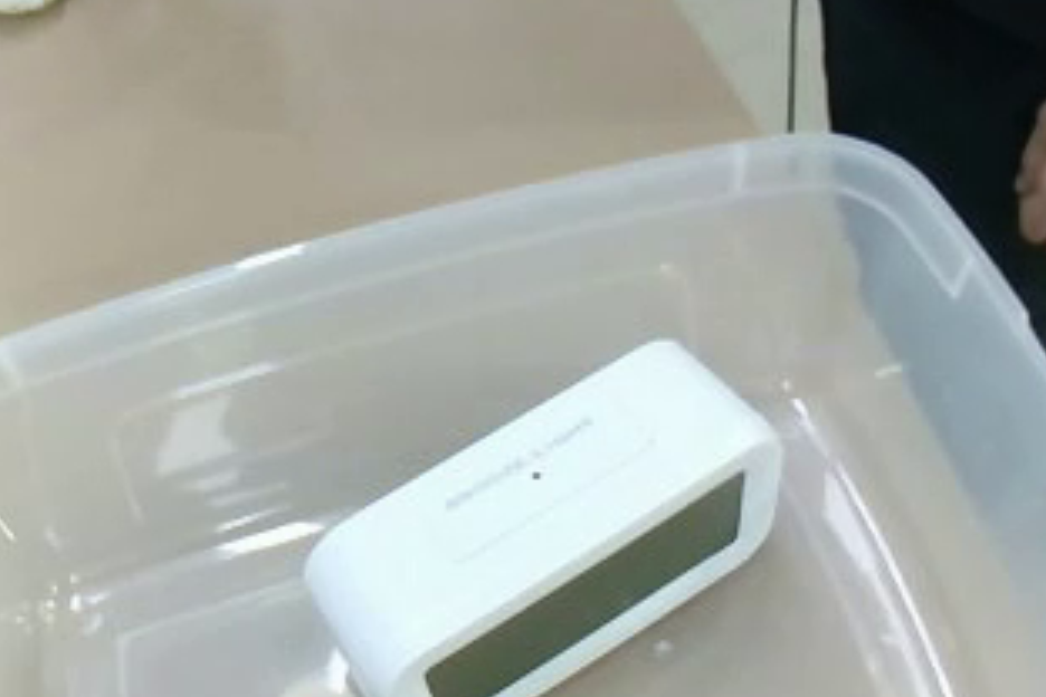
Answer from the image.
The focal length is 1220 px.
Question: Estimate how far from the lens the bare white clock at (548, 541) is. Use millimetres. Use a full sentence.
Answer: In this image, the depth of the bare white clock at (548, 541) is roughly 319 mm.

Question: Work out how long the bare white clock at (548, 541) is. Use millimetres. Use a full sentence.
Answer: In real life, the bare white clock at (548, 541) is about 133 mm long.

